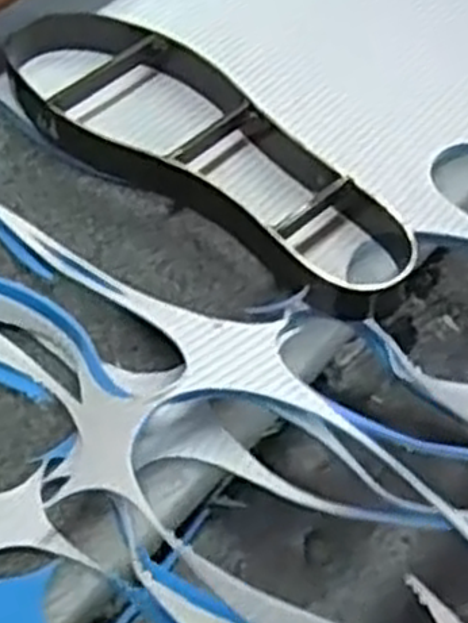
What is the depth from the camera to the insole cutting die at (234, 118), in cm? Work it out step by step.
Edge pixels: (17, 30), (409, 276)
True span parallel to the image plane ≈ 27.4 cm
Span in pixels = sqrt((409 - 17)^2 + (276 - 30)^2) = 463 px
Focal length ≈ 980 px
Depth = focal length * true span / span in pixels = 980 * 27.4 / 463 = 58.0 cm
